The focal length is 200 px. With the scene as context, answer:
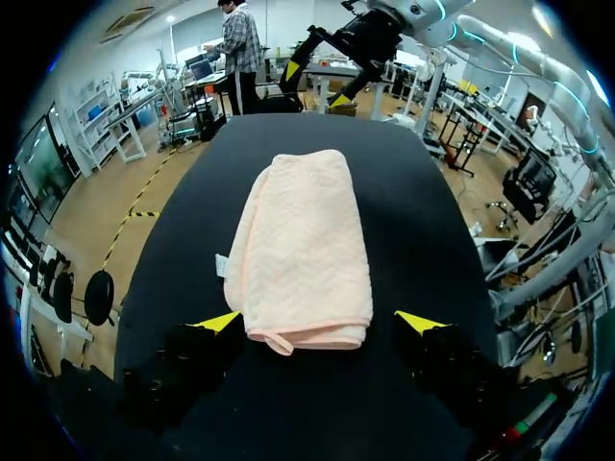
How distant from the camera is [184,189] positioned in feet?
1.245

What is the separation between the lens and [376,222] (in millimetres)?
351

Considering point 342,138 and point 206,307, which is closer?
point 206,307

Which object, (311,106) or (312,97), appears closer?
(311,106)

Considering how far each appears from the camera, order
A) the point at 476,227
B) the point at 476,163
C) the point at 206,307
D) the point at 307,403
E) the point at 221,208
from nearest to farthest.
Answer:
the point at 307,403 → the point at 206,307 → the point at 221,208 → the point at 476,227 → the point at 476,163

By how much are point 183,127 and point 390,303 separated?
2491mm

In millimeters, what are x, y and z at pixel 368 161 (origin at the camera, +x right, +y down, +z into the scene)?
(129, -184, 458)

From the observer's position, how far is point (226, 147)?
477 mm

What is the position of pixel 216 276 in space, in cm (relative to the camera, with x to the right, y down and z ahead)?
(-14.7, 5.7, 27.5)

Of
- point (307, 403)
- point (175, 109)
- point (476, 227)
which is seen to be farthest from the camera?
point (175, 109)

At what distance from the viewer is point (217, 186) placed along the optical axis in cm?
38.5

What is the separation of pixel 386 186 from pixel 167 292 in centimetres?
45.9

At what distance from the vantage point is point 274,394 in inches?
7.50

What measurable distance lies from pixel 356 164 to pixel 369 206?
0.136 m

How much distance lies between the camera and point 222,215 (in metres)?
0.341

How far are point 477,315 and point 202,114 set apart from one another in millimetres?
2559

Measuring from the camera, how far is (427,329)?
79mm

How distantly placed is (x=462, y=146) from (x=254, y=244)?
92.75 inches

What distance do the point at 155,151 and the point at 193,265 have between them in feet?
8.360

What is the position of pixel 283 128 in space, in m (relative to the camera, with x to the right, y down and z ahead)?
(-0.093, -0.326, 0.540)

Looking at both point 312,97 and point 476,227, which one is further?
point 312,97

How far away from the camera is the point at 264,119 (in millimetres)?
581

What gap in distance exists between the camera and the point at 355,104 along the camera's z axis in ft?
5.984
